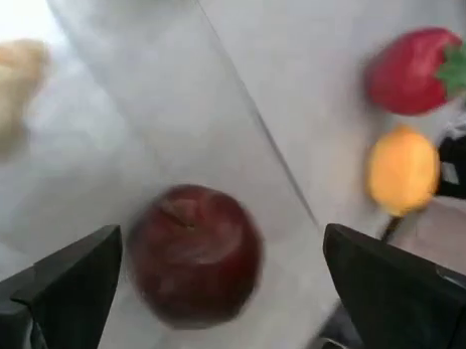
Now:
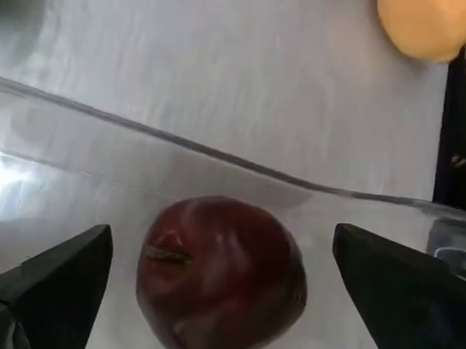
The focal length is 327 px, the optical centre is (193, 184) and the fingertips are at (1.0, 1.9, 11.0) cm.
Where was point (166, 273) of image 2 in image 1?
[169, 228]
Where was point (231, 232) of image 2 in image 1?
[237, 226]
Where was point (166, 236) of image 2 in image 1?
[184, 202]
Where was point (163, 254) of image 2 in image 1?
[173, 214]
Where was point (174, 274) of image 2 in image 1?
[175, 232]
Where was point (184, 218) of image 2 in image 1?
[204, 198]
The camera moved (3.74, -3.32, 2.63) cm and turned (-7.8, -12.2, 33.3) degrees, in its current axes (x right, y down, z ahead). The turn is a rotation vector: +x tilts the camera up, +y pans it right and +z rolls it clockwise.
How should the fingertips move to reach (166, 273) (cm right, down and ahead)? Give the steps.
Same point in image 1: (169, 228)
Lens distortion: small
Without the rotation = (169, 228) rotated by (7.8, 12.2, -33.3) degrees = (251, 172)
Parallax in y = 172 - 273 = -101 px
Pixels from centre = 172 - 184 = -12 px
Depth = (focal length * move down - pixels from centre * move ahead) / parallax = (327 * (-3.32) - (-12) * 2.63) / (-101) = (-1085.64 - (-31.56)) / (-101) = -1054.08 / (-101) = 10.4 cm
Right of the camera = (x - centre x) * depth / focal length = (166 - 193) * 10.4 / 327 = -0.9 cm
Down from the camera = (y - centre y) * depth / focal length = (273 - 184) * 10.4 / 327 = 2.8 cm
From the fingertips = (right, down, depth) - fingertips = (-0.9, 2.8, 10.4) - (1.0, 1.9, 11.0) = (-1.9, 0.9, -0.6) cm
Would closing now pinch that exact spot? yes
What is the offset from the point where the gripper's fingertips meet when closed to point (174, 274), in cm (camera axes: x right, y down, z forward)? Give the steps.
Same point in image 1: (175, 232)
Lens distortion: small
Without the rotation = (175, 232) rotated by (7.8, 12.2, -33.3) degrees = (258, 172)
Parallax in y = 172 - 274 = -102 px
Pixels from centre = 172 - 184 = -12 px
Depth = (focal length * move down - pixels from centre * move ahead) / parallax = (327 * (-3.32) - (-12) * 2.63) / (-102) = (-1085.64 - (-31.56)) / (-102) = -1054.08 / (-102) = 10.3 cm
Right of the camera = (x - centre x) * depth / focal length = (174 - 193) * 10.3 / 327 = -0.6 cm
Down from the camera = (y - centre y) * depth / focal length = (274 - 184) * 10.3 / 327 = 2.8 cm
From the fingertips = (right, down, depth) - fingertips = (-0.6, 2.8, 10.3) - (1.0, 1.9, 11.0) = (-1.6, 0.9, -0.7) cm
Would closing now pinch that exact spot? yes
